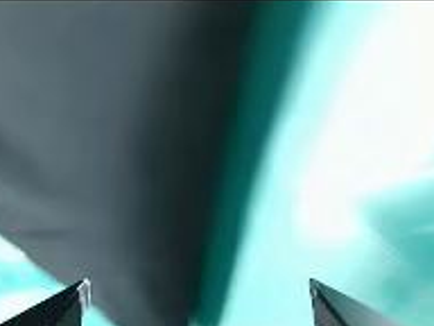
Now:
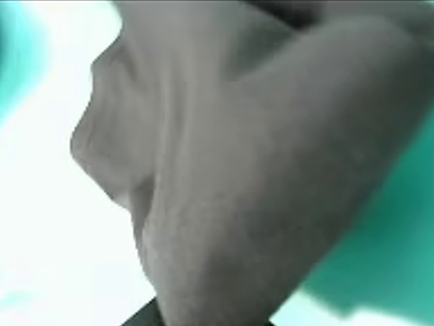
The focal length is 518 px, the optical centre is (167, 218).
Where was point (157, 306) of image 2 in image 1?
on the gripper
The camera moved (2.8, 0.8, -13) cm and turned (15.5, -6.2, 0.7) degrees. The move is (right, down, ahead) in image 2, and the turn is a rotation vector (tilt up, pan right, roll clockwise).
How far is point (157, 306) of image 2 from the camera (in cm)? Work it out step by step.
In image 1: it moves with the camera, so can't triangulate
Estimated depth: about 14.0 cm
